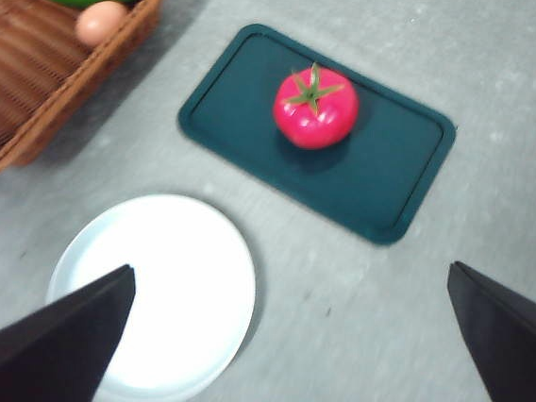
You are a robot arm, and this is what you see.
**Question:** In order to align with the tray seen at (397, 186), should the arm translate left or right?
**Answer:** Right.

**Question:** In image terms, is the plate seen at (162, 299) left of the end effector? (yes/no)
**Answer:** Yes.

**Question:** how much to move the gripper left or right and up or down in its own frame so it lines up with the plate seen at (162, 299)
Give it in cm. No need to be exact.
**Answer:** 12 cm left and 18 cm down.

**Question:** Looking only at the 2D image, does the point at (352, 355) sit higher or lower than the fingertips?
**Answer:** Lower.

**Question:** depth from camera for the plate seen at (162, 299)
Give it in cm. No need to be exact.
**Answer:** 40 cm.

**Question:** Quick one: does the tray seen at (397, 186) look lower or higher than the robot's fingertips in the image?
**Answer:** Higher.

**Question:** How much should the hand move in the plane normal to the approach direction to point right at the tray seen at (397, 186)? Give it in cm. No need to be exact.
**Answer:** 11 cm right and 9 cm down.

